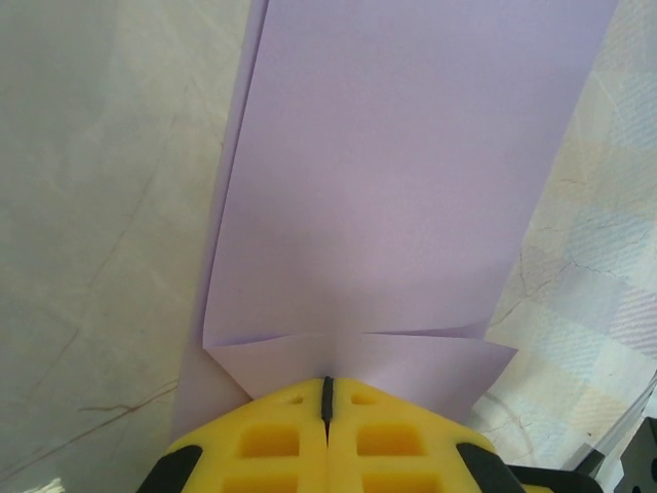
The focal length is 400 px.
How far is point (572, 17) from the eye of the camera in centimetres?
10.0

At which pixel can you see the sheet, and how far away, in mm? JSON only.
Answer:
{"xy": [390, 185], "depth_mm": 82}

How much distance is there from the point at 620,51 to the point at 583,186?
4.4 centimetres

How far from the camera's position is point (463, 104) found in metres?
0.087

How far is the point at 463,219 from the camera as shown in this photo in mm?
103

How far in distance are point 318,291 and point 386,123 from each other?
0.035 metres

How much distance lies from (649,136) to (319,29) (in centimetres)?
17.4

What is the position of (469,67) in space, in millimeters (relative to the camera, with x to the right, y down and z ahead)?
(31, -38, 83)

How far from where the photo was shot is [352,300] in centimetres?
8.8

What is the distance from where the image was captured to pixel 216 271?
0.212ft

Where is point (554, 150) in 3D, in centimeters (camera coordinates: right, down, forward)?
(7.0, -2.9, 12.0)

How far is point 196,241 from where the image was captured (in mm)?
61

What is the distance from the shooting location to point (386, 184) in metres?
0.081

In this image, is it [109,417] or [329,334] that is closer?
[109,417]

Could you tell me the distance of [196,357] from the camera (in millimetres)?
69

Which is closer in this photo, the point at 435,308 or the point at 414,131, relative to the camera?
the point at 414,131

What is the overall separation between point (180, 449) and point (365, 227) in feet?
0.168

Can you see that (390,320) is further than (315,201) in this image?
Yes
